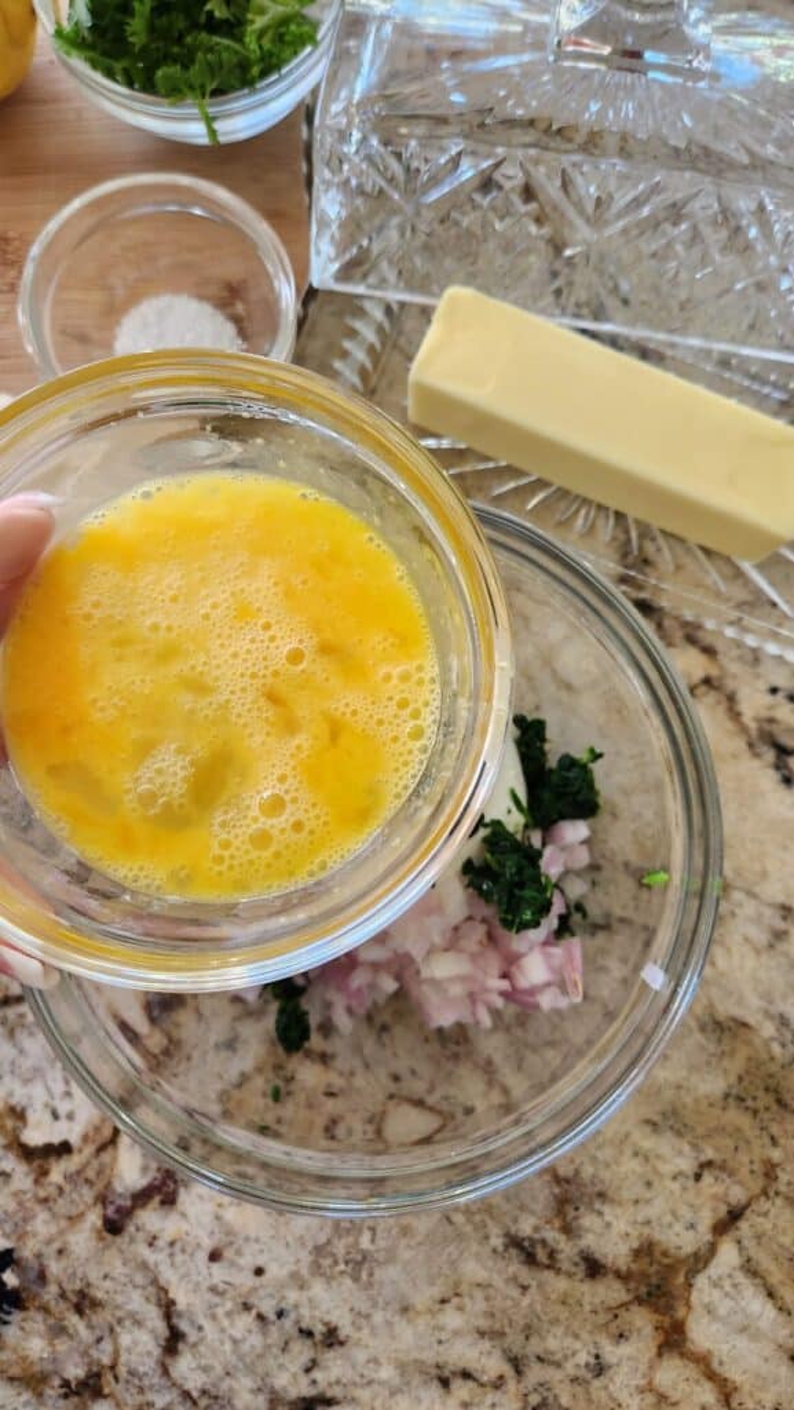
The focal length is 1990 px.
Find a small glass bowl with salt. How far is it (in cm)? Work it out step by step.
Location: (154, 277)
Edges: (21, 285), (289, 266)
Size in pixels = √((289 − 21)² + (285 − 266)²) = 269 px
Actual size ≈ 7.9 cm
Depth = focal length × actual size ÷ size in pixels = 1990 × 7.9 ÷ 269 = 58.4 cm
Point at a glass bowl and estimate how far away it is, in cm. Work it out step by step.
Location: (452, 1078)
Edges: (226, 1191), (699, 729)
Size in pixels = √((699 − 226)² + (1191 − 729)²) = 661 px
Actual size ≈ 18.2 cm
Depth = focal length × actual size ÷ size in pixels = 1990 × 18.2 ÷ 661 = 54.8 cm
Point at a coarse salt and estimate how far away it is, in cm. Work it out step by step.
Location: (174, 327)
Edges: (117, 327), (234, 327)
Size in pixels = 234 − 117 = 117 px
Actual size ≈ 3.4 cm
Depth = focal length × actual size ÷ size in pixels = 1990 × 3.4 ÷ 117 = 57.8 cm
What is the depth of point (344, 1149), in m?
0.544
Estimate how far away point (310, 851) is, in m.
0.480
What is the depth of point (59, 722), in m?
0.484
